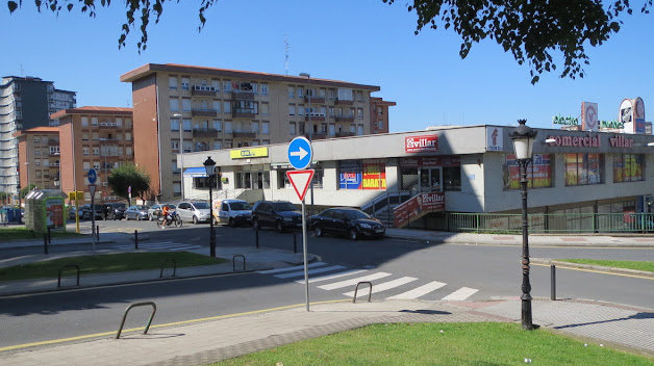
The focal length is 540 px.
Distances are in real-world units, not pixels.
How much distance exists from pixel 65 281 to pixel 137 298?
10.9 ft

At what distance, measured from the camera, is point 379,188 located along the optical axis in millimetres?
36890

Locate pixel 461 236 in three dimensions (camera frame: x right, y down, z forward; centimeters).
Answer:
(659, 262, 2618)

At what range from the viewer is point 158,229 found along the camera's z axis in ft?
121

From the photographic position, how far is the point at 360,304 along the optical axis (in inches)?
460

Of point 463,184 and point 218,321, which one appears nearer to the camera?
point 218,321

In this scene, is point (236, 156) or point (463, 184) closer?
point (463, 184)

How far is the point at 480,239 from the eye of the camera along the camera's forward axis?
25.1 m

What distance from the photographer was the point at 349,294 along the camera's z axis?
13.2m

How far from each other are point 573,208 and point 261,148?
25.1m

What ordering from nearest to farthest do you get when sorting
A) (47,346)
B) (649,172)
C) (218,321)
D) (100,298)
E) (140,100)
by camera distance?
(47,346) < (218,321) < (100,298) < (649,172) < (140,100)

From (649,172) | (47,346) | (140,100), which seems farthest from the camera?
(140,100)

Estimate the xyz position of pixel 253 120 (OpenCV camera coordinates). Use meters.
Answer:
(-9.95, -8.54, 72.52)

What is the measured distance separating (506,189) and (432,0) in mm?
25839

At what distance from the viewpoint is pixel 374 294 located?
1330cm

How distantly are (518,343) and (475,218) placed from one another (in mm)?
20817

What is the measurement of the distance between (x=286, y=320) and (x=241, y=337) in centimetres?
156

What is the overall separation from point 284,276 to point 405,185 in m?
20.8

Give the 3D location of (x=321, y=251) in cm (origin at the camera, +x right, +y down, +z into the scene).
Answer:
(-24, 282, 2214)

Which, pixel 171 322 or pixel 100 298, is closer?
pixel 171 322

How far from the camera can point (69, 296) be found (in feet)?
40.7

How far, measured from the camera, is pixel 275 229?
31960 mm

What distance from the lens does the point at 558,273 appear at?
51.9 feet
